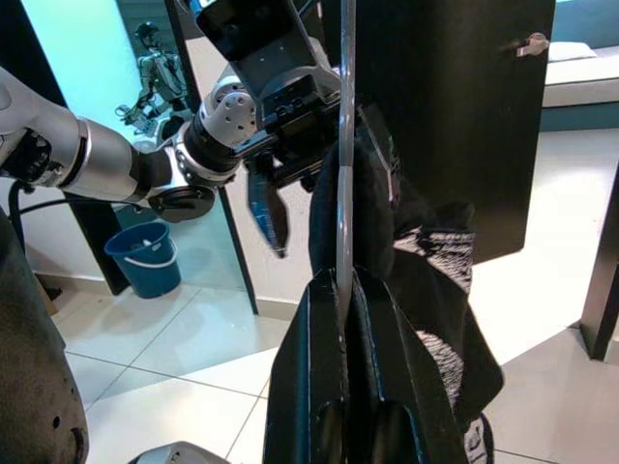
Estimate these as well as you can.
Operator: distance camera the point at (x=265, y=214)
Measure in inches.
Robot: Depth: 7.6 inches.
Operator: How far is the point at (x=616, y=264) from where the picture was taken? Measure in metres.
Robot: Maybe 0.930 metres.
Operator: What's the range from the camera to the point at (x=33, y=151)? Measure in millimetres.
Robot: I'd estimate 282 millimetres.
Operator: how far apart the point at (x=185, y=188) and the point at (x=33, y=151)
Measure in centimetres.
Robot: Looks like 12.5 centimetres.
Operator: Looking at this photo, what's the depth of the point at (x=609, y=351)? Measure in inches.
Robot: Maybe 38.5 inches.
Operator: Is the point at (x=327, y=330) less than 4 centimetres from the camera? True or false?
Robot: false
